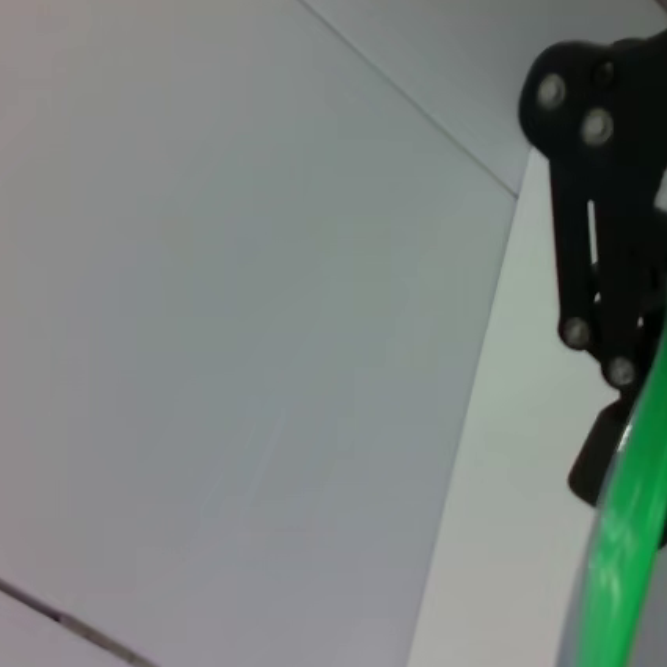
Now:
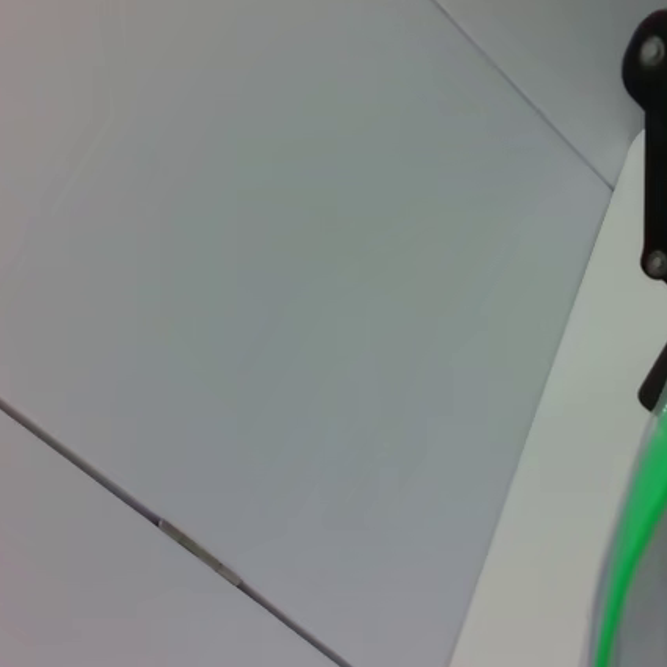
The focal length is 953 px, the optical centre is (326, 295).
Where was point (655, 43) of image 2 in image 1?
[554, 81]
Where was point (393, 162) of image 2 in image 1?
[289, 190]
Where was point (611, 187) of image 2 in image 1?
[515, 195]
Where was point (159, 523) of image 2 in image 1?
[60, 614]
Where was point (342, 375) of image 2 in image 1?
[253, 423]
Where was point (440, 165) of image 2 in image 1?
[338, 189]
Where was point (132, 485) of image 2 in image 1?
[26, 576]
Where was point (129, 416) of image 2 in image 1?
[17, 499]
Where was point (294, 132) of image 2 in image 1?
[180, 167]
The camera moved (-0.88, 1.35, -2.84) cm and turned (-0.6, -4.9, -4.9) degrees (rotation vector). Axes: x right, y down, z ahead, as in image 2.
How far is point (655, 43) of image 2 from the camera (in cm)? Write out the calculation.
In image 1: (554, 81)
Lens distortion: small
With the camera's turn undone = (554, 81) rotated by (0.6, 4.9, 4.9) degrees = (661, 89)
Shift in y = 89 - 43 = 46 px
Pixels from centre = 89 - 295 = -206 px
Depth = (focal length × move down - pixels from centre × move ahead) / shift = (953 × 1.35 - (-206) × (-2.84)) / 46 = (1286.55 - 585.04) / 46 = 701.51 / 46 = 15.3 cm
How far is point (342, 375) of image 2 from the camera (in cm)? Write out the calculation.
In image 1: (253, 423)
Lens distortion: small
With the camera's turn undone = (253, 423) rotated by (0.6, 4.9, 4.9) degrees = (324, 409)
Shift in y = 409 - 375 = 34 px
Pixels from centre = 409 - 295 = 114 px
Depth = (focal length × move down - pixels from centre × move ahead) / shift = (953 × 1.35 - 114 × (-2.84)) / 34 = (1286.55 - (-323.76)) / 34 = 1610.31 / 34 = 47.4 cm
